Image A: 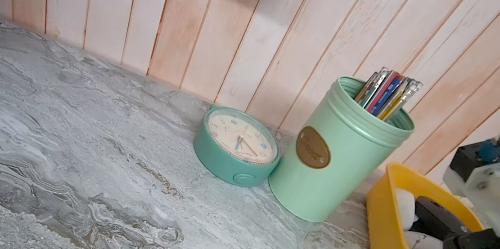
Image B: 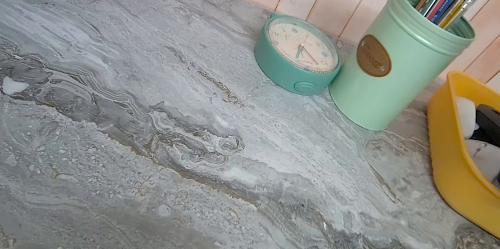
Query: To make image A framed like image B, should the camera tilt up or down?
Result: down
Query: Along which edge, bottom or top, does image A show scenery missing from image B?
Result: top
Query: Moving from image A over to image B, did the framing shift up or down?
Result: down
